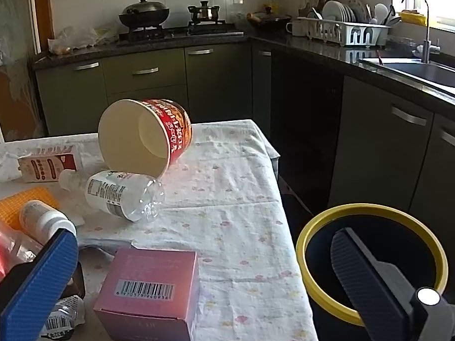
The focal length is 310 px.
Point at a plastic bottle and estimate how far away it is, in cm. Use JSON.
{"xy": [133, 197], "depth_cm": 35.9}
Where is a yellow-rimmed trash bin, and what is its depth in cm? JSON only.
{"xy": [394, 237], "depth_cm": 42.0}
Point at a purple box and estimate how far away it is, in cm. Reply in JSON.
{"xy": [147, 300], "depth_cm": 21.9}
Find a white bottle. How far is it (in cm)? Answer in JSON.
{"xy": [38, 219], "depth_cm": 31.6}
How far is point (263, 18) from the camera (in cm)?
175.5
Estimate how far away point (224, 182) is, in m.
0.469
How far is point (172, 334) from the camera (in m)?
0.215
